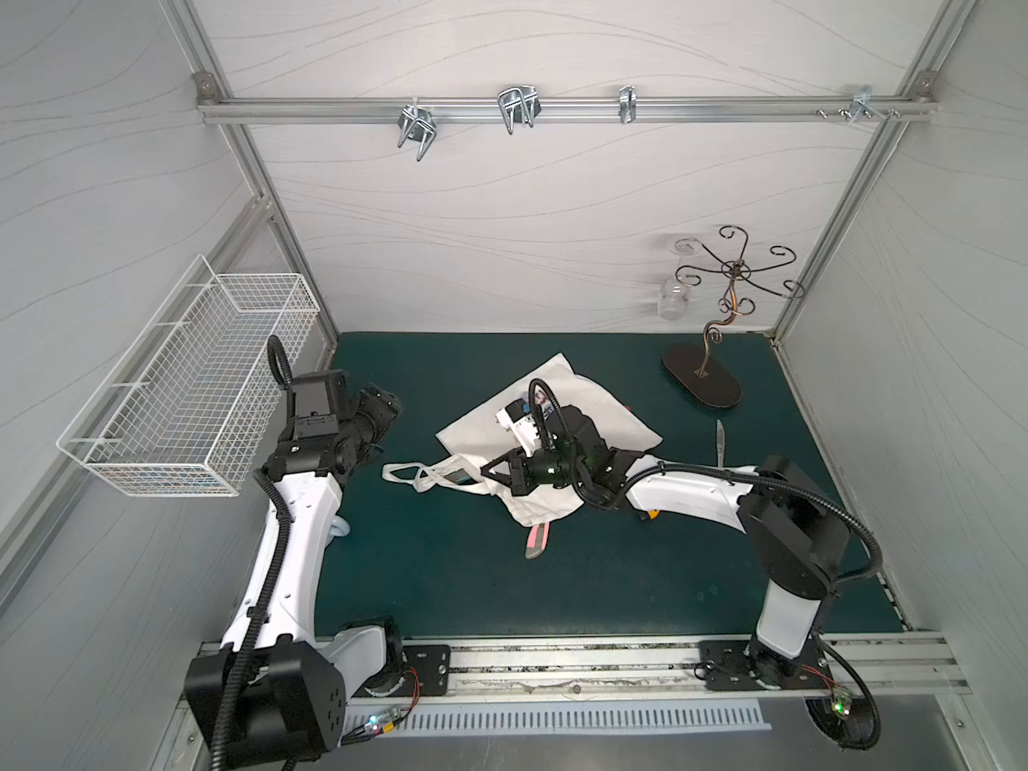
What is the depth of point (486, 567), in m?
0.858
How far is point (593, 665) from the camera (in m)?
0.765
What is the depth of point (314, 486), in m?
0.511
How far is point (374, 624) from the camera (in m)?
0.651
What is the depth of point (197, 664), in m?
0.380
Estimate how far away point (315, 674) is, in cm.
39.4
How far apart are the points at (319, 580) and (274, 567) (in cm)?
6.1
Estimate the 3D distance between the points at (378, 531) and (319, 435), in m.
0.374
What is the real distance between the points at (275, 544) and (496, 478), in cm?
39.4
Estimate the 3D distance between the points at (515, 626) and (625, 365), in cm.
64.0
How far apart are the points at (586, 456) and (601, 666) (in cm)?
36.8
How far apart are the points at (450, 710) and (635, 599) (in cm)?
34.5
